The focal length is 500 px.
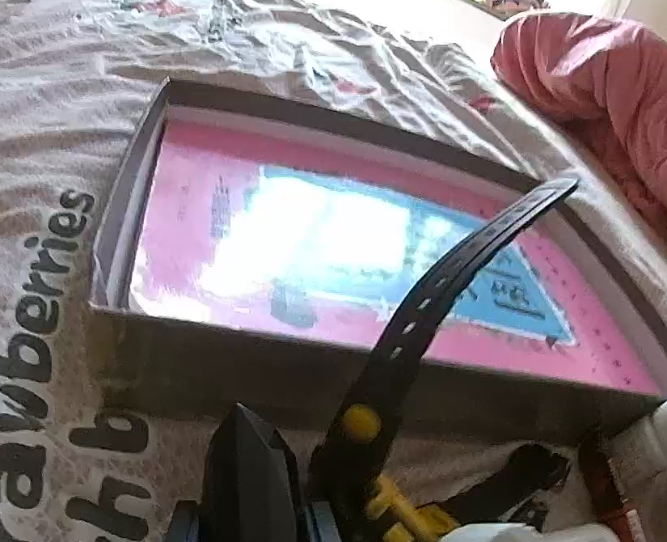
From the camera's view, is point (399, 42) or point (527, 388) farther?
point (399, 42)

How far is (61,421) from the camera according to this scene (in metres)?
0.120

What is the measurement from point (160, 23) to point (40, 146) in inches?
13.87

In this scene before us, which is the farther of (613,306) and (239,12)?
(239,12)

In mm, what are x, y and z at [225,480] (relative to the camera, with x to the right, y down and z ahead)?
(-22, 44, 96)

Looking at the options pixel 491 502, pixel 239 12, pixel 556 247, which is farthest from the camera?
pixel 239 12

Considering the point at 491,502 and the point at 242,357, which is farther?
the point at 491,502

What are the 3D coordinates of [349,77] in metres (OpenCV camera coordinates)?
(0.024, -0.215, 0.520)

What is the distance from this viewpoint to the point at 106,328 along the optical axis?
0.381 ft

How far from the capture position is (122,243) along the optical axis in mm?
170

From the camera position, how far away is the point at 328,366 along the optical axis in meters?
0.136

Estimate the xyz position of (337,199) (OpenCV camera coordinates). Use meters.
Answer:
(0.003, -0.040, 0.276)

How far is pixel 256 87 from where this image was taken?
1.313ft

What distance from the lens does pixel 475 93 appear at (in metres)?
0.661

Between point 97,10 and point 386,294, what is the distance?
520 mm

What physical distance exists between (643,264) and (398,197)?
36.6 centimetres

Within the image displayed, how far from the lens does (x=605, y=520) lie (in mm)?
165

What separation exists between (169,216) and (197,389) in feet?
0.335

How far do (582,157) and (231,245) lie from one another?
2.673 feet

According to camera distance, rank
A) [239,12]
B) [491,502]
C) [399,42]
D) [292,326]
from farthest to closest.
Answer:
[399,42]
[239,12]
[292,326]
[491,502]

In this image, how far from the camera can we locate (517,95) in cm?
103.9

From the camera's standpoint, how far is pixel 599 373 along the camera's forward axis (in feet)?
0.779

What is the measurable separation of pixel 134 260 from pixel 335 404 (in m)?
0.095
